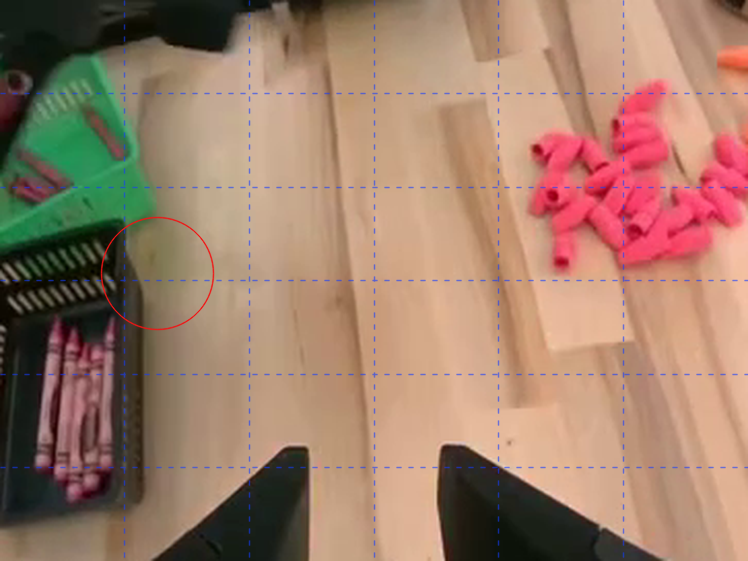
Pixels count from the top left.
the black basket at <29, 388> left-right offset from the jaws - 175 mm left
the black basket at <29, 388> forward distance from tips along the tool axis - 257 mm
